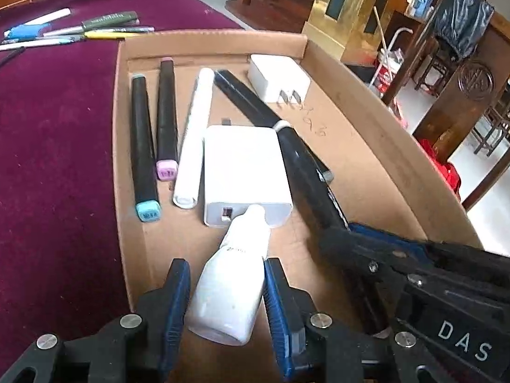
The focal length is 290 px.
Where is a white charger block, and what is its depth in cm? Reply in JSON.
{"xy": [246, 175], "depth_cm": 15.7}
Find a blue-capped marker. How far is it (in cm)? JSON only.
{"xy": [144, 147], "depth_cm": 18.0}
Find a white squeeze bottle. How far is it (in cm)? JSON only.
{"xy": [228, 286], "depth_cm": 10.1}
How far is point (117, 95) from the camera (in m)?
0.18
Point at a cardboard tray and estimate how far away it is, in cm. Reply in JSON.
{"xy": [374, 165], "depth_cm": 21.7}
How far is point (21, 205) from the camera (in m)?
0.16
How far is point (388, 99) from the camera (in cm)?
68.5
